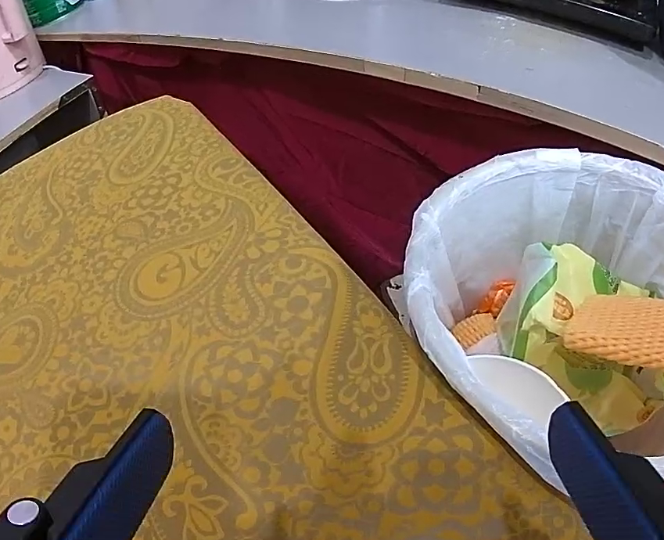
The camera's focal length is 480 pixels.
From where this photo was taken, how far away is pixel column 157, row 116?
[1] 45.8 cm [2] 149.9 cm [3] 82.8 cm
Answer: [1] 45.8 cm
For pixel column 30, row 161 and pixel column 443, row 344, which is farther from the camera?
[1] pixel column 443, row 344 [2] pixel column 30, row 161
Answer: [2] pixel column 30, row 161
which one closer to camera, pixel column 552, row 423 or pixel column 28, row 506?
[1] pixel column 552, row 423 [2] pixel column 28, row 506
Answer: [2] pixel column 28, row 506
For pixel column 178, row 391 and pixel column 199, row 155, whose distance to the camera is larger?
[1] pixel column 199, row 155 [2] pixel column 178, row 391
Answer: [1] pixel column 199, row 155
